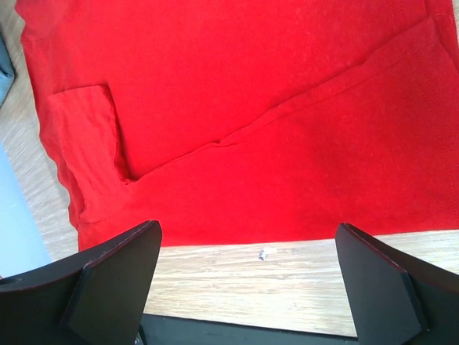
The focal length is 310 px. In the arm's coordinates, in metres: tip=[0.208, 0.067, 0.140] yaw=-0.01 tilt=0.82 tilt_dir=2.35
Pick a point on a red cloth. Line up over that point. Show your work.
Red cloth: pixel (230, 121)
Spot straight below the gripper: (342, 170)
Error right in the picture ≈ -0.113 m
Error up in the picture ≈ 0.028 m
Picture right, in the arm's axes = (cos(yaw), sin(yaw)) = (cos(-0.01), sin(-0.01)) = (1.000, -0.010)
Picture up, in the arm's axes = (-sin(yaw), cos(yaw)) = (0.010, 1.000)
Move = error right * picture right + error up * picture up = -0.113 * (1.000, -0.010) + 0.028 * (0.010, 1.000) = (-0.113, 0.029) m
New position = tip + move = (0.208, 0.067) + (-0.113, 0.029) = (0.095, 0.096) m
Distance to move = sqrt((-0.113)^2 + 0.029^2) = 0.117 m
Already lined up (within 0.02 m)? 0.117 >= 0.02, so no
